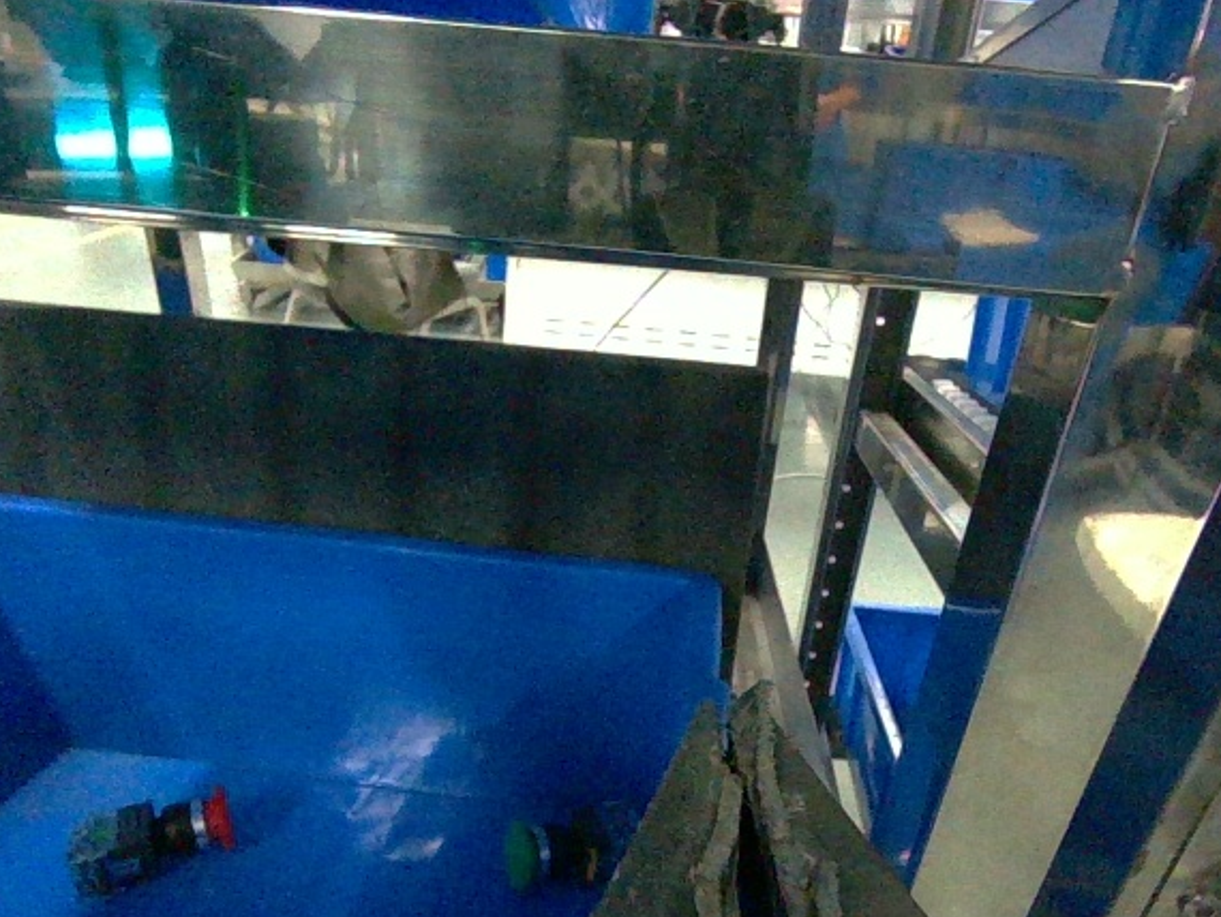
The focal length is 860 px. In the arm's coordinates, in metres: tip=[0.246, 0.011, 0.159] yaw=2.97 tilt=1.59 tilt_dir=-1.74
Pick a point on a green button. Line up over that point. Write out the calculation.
Green button: pixel (547, 853)
Spot straight below the gripper: (728, 723)
Gap right in the image ~ -0.055 m
Gap up in the image ~ 0.242 m (as if seen from straight overhead; perspective puts the point's pixel below the landing spot)
Image right, in the arm's axes = (cos(yaw), sin(yaw)) = (cos(2.97), sin(2.97)) = (-0.985, 0.171)
Image up, in the arm's axes = (-sin(yaw), cos(yaw)) = (-0.171, -0.985)
Move = gap right * image right + gap up * image up = -0.055 * (-0.985, 0.171) + 0.242 * (-0.171, -0.985) = (0.013, -0.248) m
New position = tip + move = (0.246, 0.011) + (0.013, -0.248) = (0.259, -0.237) m
Distance to move = sqrt(0.013**2 + (-0.248)**2) = 0.248 m
Lined up before moving (within 0.02 m)? 0.248 >= 0.02, so no
